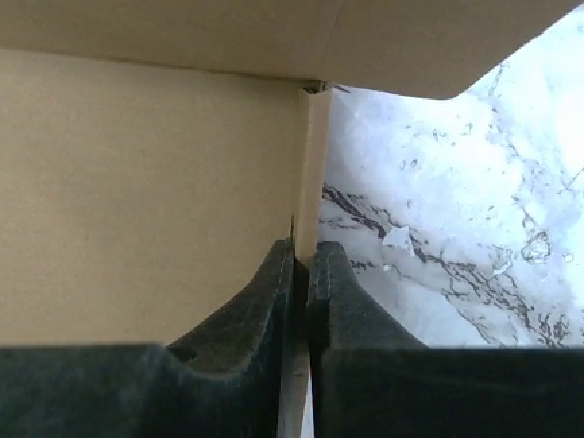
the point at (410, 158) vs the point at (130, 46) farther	the point at (410, 158)
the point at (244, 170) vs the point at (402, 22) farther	the point at (244, 170)
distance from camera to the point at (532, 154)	154 mm
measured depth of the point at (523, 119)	151 mm
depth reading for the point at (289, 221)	159 mm
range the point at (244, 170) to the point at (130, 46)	48 mm
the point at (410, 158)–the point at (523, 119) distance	35 mm
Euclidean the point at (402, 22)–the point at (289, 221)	85 mm
